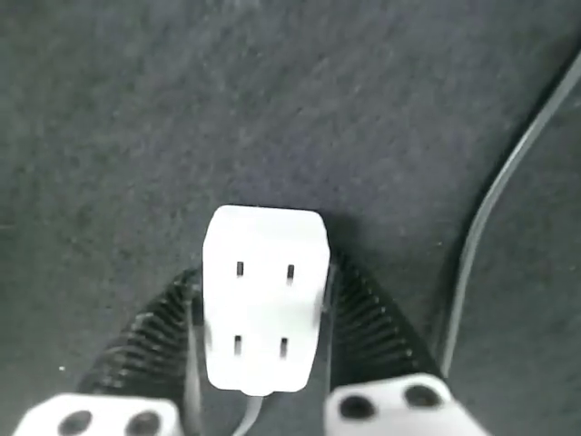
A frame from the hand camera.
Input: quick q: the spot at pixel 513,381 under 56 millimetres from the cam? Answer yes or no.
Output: no
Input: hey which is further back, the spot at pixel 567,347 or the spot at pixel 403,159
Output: spot at pixel 567,347
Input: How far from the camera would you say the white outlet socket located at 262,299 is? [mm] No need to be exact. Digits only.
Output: 104
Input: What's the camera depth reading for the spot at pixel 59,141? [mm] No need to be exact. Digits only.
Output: 105
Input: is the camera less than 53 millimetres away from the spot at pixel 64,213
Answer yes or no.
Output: no
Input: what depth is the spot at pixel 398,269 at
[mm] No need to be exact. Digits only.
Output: 118
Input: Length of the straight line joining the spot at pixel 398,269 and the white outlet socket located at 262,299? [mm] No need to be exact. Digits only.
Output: 41
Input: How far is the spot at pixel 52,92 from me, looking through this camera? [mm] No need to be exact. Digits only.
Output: 99
